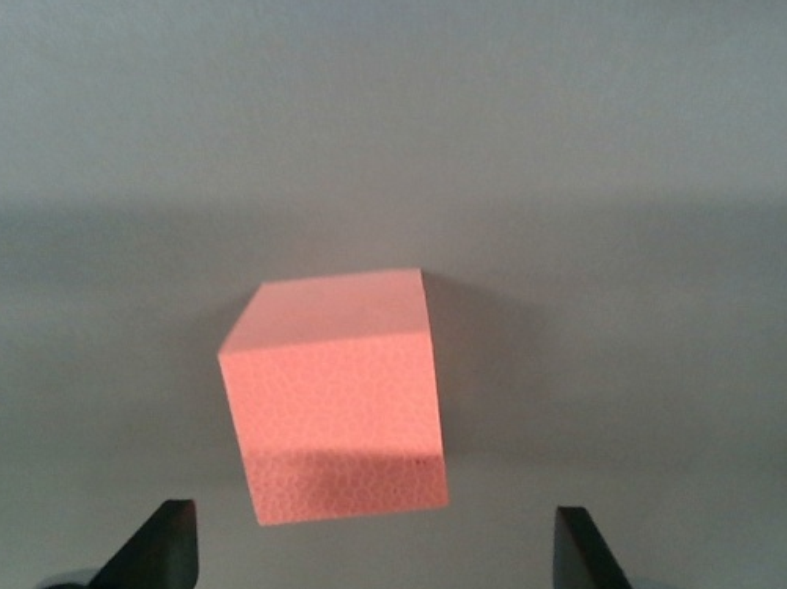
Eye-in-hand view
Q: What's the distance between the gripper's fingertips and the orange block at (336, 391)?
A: 1.6 in
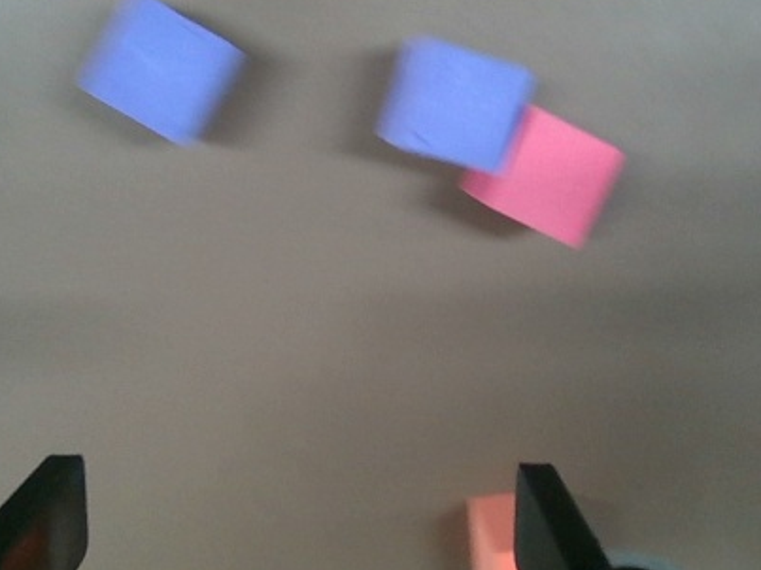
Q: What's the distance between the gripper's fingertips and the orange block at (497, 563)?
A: 13.5 in
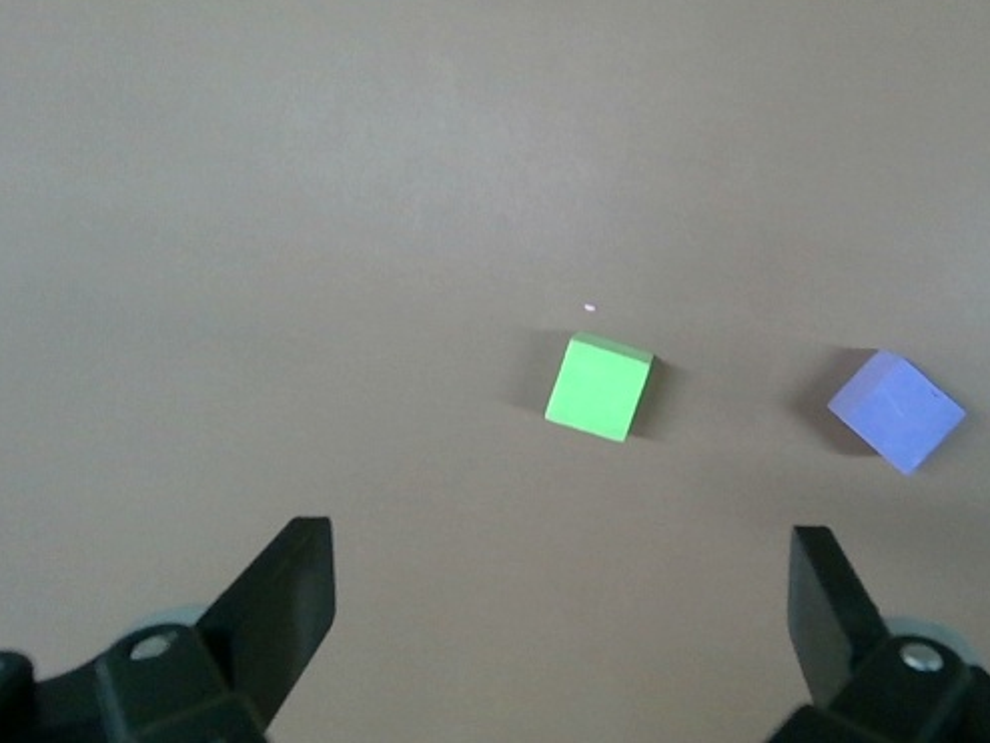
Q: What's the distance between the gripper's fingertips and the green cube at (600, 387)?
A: 15.3 in
